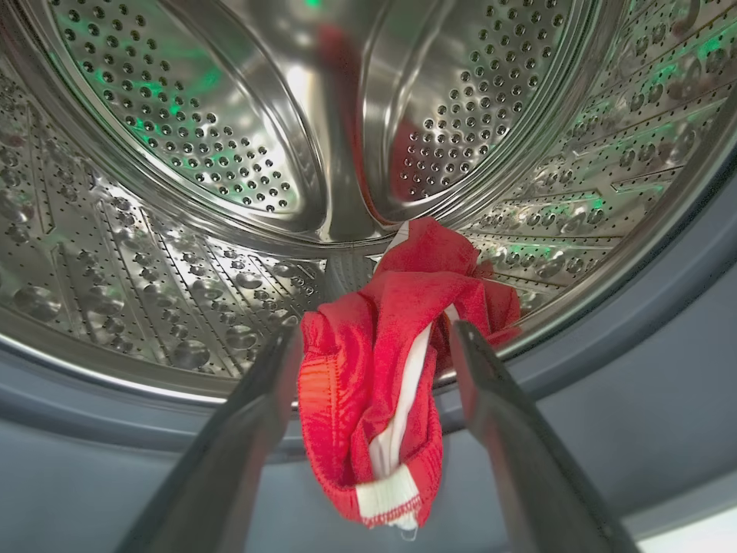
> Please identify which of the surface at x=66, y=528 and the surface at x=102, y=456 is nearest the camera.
the surface at x=66, y=528
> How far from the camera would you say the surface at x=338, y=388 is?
5 inches
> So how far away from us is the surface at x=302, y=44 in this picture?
12 inches
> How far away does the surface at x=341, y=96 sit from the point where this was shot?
13 inches
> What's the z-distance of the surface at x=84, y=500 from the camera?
6 inches
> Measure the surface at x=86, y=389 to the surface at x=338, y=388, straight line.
5 inches
